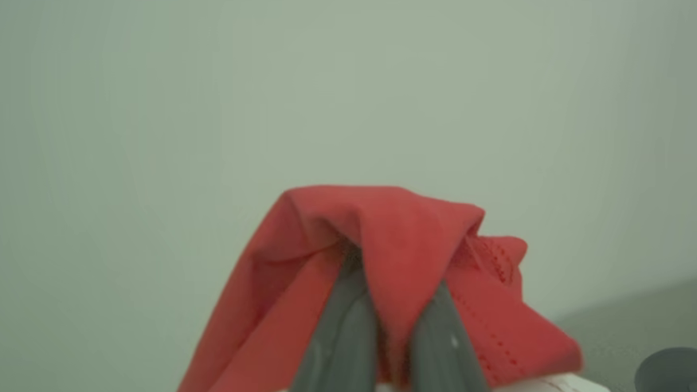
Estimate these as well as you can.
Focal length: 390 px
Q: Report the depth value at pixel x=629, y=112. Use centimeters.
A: 61.2 cm
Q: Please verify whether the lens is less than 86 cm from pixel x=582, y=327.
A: yes
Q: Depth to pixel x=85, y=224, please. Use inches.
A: 16.5 in
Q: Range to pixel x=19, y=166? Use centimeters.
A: 38.8 cm
